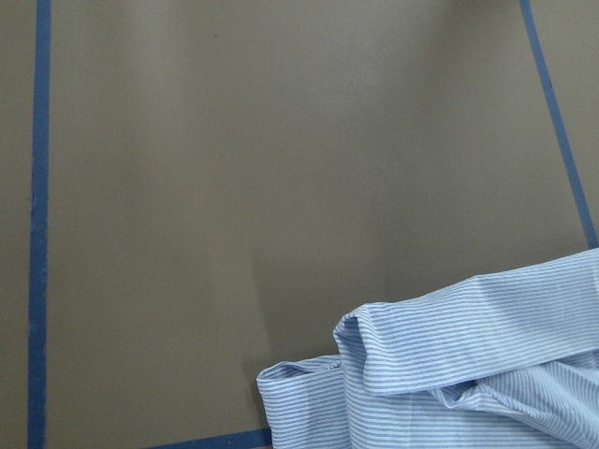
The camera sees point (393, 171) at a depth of 325 mm.
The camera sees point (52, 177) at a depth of 282 mm.
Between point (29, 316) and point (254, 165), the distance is 169 mm.
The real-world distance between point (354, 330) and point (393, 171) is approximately 132 mm.
